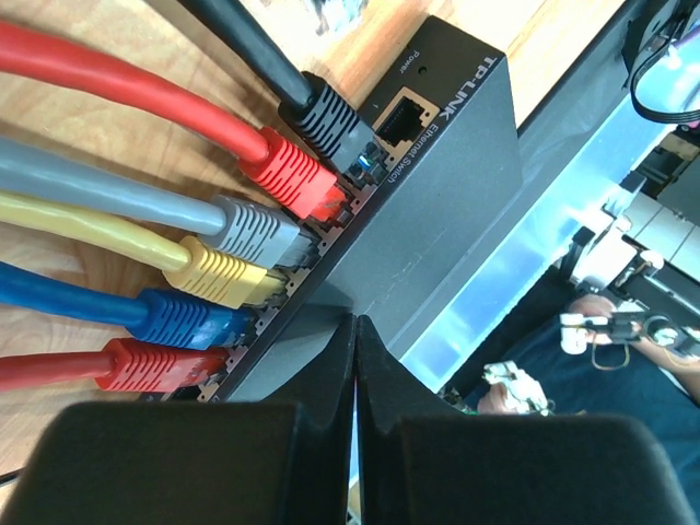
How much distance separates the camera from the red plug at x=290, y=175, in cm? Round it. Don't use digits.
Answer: nine centimetres
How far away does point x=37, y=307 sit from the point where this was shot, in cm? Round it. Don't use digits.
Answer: seven centimetres
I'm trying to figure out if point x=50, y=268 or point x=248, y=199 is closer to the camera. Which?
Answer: point x=50, y=268
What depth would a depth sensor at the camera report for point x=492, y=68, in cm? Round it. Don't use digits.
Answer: ten centimetres
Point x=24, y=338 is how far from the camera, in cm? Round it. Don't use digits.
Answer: nine centimetres
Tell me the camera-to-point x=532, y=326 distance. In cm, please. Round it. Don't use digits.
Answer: ninety-three centimetres
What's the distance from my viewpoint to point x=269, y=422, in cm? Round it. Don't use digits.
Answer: three centimetres
